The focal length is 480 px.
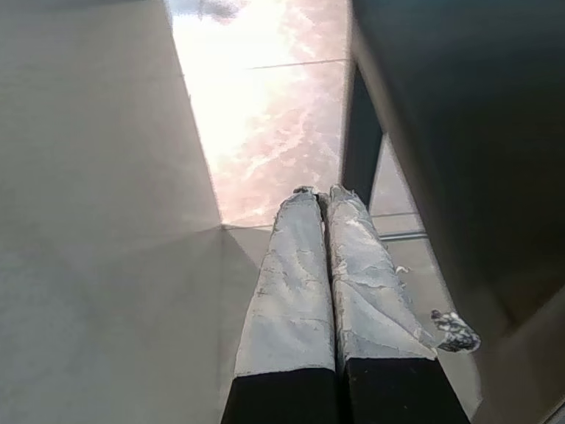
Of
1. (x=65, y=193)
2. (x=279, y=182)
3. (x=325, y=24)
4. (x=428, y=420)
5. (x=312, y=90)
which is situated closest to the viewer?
(x=428, y=420)

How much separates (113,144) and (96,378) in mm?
180

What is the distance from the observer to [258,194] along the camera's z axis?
1119 millimetres

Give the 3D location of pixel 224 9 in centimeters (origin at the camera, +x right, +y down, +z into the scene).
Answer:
(-20.7, -72.5, 173.3)

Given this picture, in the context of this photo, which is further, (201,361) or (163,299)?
(201,361)

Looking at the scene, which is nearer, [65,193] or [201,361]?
[65,193]

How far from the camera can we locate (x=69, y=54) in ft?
1.02

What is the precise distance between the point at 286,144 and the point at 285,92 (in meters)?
0.23

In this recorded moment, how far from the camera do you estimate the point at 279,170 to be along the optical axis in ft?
3.84

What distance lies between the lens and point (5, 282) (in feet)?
0.71

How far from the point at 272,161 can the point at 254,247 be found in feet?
0.89

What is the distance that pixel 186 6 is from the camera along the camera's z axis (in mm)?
1758

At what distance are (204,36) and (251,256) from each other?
3.094 ft

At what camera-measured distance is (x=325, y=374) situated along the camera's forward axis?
0.259ft

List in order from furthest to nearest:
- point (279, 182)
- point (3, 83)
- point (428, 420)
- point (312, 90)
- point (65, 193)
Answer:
point (312, 90) → point (279, 182) → point (65, 193) → point (3, 83) → point (428, 420)

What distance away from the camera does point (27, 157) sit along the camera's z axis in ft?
0.81

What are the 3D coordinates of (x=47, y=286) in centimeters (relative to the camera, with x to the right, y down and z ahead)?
(-12.9, 4.1, 25.9)

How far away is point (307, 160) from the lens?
46.93 inches

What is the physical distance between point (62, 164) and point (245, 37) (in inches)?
55.92

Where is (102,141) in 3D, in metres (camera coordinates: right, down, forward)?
(-0.135, -0.053, 0.358)

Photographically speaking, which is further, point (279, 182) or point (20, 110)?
point (279, 182)

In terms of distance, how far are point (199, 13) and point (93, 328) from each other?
63.67 inches

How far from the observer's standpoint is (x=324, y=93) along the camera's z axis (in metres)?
1.38
